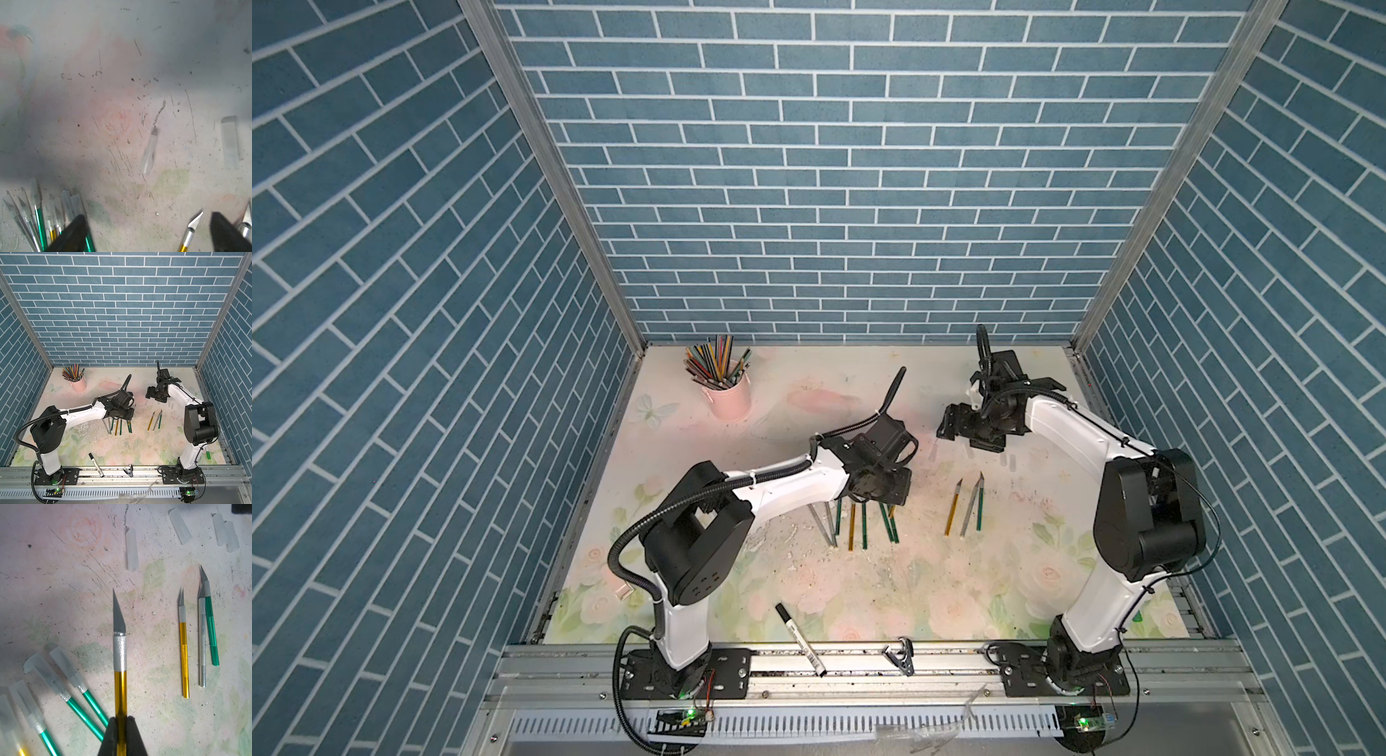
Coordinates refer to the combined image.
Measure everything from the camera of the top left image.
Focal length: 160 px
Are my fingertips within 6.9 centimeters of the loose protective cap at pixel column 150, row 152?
No.
